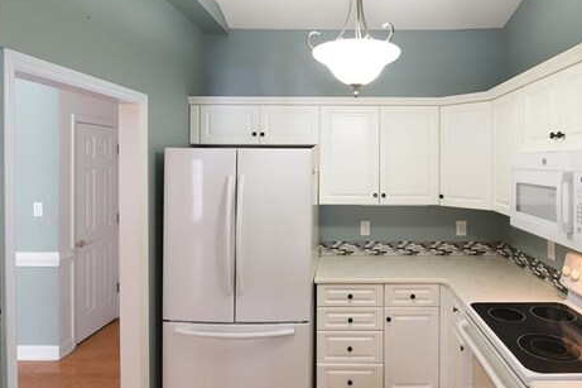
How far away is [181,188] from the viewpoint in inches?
93.5

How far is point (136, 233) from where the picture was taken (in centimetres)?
228

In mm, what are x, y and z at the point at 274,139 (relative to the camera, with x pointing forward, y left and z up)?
(2882, 110, 412)

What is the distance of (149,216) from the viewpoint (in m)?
2.39

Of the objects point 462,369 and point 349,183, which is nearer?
point 462,369

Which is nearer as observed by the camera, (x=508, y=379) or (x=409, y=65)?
(x=508, y=379)

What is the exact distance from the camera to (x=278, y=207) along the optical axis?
232cm

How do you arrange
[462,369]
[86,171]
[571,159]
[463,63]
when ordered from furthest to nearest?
1. [86,171]
2. [463,63]
3. [462,369]
4. [571,159]

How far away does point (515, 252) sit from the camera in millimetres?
2734

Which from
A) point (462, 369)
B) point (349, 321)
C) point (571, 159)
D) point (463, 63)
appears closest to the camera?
point (571, 159)

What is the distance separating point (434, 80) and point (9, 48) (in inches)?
108

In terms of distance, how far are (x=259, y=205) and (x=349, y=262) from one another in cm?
99

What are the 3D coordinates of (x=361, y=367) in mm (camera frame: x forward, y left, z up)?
(2497, -484, -1162)

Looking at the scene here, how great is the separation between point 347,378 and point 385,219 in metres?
1.26

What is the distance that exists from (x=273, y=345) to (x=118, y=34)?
1.94 m

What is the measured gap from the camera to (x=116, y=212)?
425cm

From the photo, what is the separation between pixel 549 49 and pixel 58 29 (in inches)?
102

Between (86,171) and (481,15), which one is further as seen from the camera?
(86,171)

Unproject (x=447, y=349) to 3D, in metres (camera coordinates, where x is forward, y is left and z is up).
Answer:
(2.39, -1.04, -1.03)

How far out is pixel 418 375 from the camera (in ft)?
8.04

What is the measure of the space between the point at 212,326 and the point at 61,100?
240cm

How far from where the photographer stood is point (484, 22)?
282cm

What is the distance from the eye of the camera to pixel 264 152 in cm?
230
